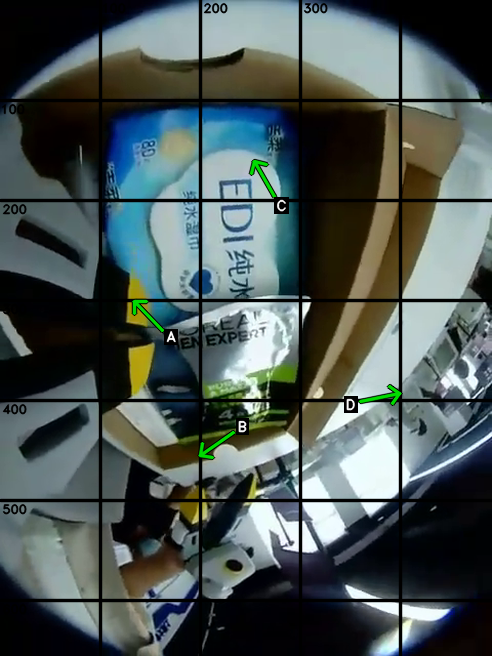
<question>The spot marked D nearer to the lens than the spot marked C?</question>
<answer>No</answer>
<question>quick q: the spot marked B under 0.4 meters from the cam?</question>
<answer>Yes</answer>
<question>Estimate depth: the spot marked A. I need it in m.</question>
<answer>0.09 meters</answer>
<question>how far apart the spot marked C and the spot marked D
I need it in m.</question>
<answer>3.46 meters</answer>
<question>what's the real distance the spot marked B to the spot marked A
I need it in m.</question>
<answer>0.19 meters</answer>
